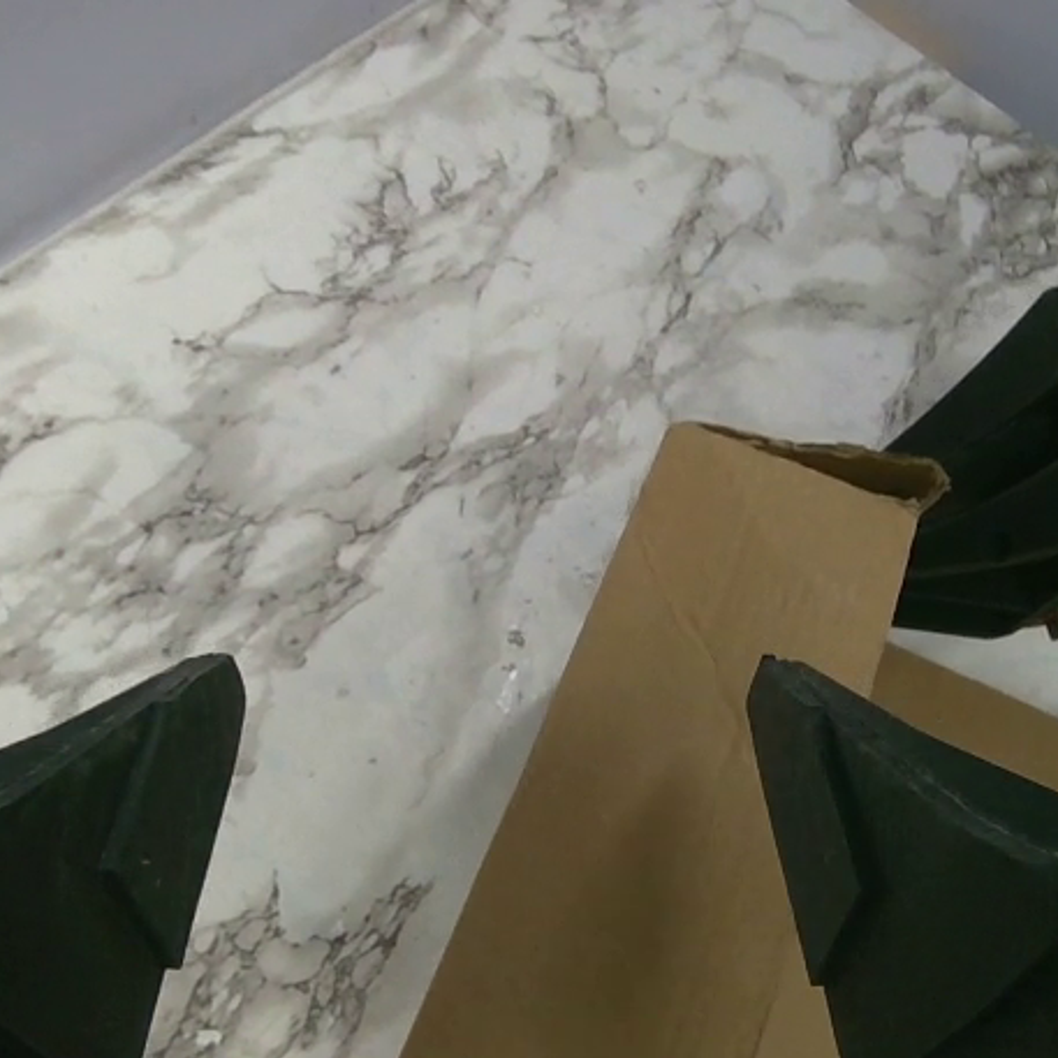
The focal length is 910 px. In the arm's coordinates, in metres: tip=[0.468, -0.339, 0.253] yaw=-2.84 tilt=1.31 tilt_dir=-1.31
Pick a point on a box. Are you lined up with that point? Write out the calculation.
Box: at (623, 971)
Going straight down, the gripper lands at: (441, 859)
Error right in the image ≈ 0.027 m
Error up in the image ≈ -0.043 m
Image right, in the arm's axes = (cos(yaw), sin(yaw)) = (cos(-2.84), sin(-2.84)) = (-0.955, -0.297)
Image up, in the arm's axes = (-sin(yaw), cos(yaw)) = (0.297, -0.955)
Move = error right × image right + error up × image up = 0.027 × (-0.955, -0.297) + (-0.043) × (0.297, -0.955) = (-0.039, 0.033) m
Goal = tip + move = (0.468, -0.339) + (-0.039, 0.033) = (0.429, -0.306) m
Length of the move = √((-0.039)² + 0.033²) = 0.051 m
Lined up (within 0.02 m)? 0.051 ≥ 0.02, so no
